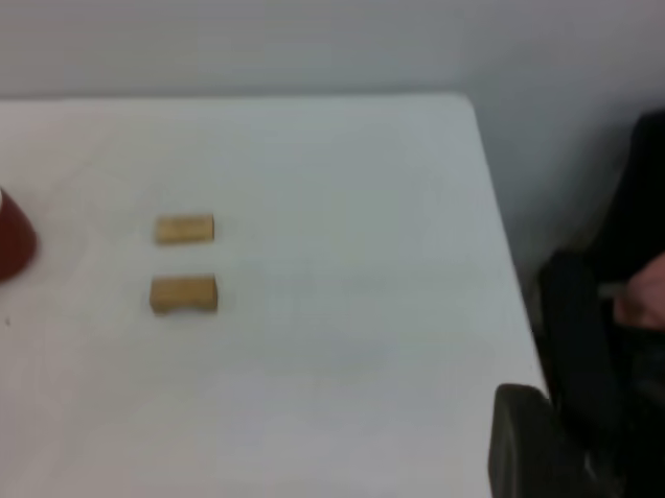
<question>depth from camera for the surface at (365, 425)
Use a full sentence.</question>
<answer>The picture puts the surface at (365, 425) at a depth of 18in.</answer>
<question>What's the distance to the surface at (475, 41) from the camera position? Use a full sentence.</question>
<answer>The distance between the lens and the surface at (475, 41) is 25in.</answer>
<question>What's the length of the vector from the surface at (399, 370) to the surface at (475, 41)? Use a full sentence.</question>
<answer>The Euclidean distance from the surface at (399, 370) to the surface at (475, 41) measures 14in.</answer>
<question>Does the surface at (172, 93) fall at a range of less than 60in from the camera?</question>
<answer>yes</answer>
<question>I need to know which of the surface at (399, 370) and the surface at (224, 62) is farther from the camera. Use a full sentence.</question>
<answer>Between the surface at (224, 62) and the surface at (399, 370), the one that lies farther from the camera is the surface at (224, 62).</answer>
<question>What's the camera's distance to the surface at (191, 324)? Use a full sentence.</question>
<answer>Judging by eye, the surface at (191, 324) is 20in from the camera.</answer>
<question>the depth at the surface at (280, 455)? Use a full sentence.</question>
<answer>The surface at (280, 455) has a depth from the camera of 18in.</answer>
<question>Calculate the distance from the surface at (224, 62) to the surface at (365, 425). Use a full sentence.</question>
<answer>Going straight from the surface at (224, 62) to the surface at (365, 425) covers 15in.</answer>
